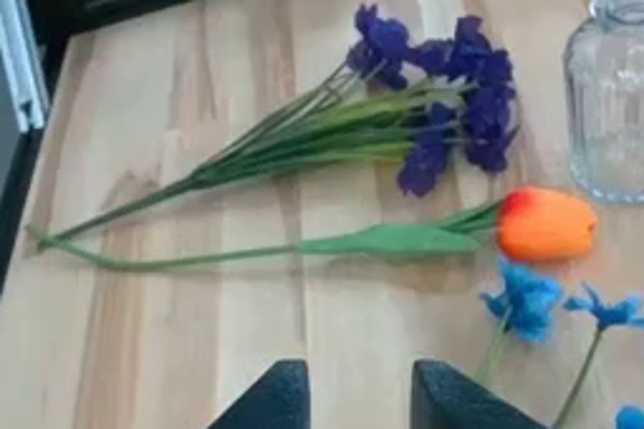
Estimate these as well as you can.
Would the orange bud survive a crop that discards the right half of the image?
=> No.
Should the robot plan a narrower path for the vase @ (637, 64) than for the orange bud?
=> No.
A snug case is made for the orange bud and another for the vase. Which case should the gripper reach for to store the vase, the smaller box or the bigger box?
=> The bigger box.
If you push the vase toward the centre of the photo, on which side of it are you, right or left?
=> Right.
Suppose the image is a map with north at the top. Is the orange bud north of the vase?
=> No.
